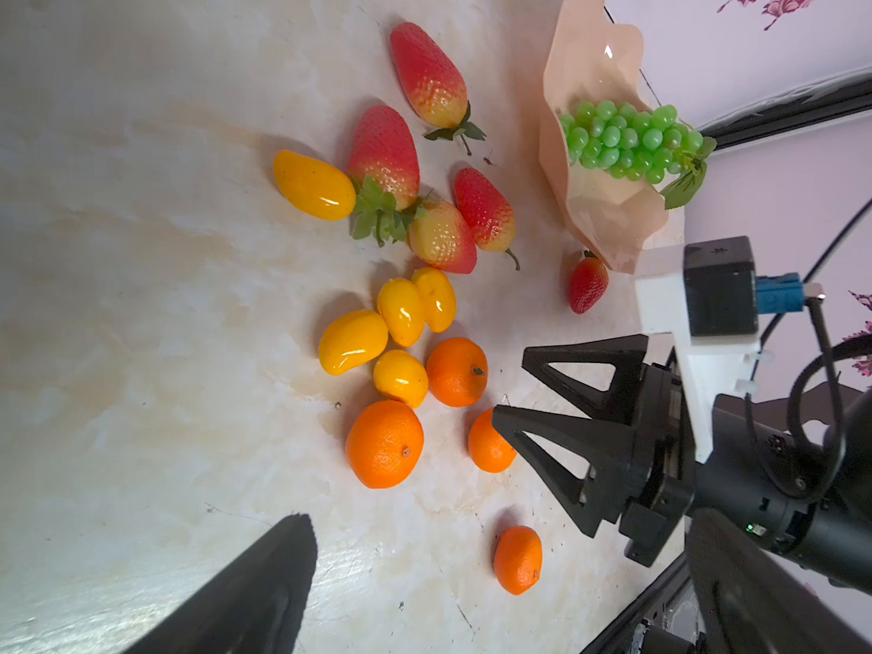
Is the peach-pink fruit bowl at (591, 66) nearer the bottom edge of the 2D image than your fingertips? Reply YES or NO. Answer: NO
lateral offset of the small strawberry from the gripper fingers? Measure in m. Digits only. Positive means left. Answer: -0.092
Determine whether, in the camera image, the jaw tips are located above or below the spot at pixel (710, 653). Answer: above
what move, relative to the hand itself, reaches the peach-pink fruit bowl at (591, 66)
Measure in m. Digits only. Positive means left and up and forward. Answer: [-0.100, 0.117, 0.412]
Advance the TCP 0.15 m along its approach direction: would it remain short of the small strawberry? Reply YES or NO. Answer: YES
